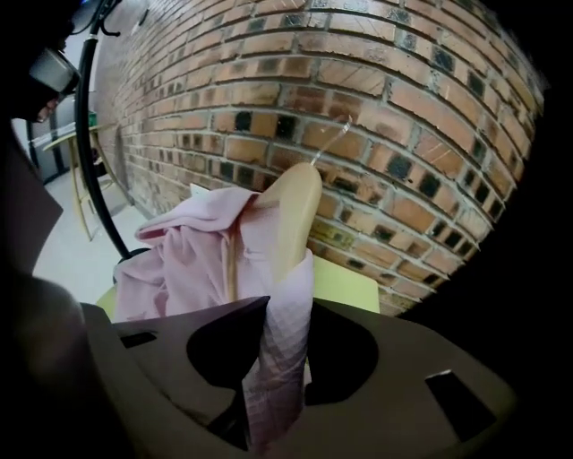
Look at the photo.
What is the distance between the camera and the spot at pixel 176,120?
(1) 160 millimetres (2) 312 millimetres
(2)
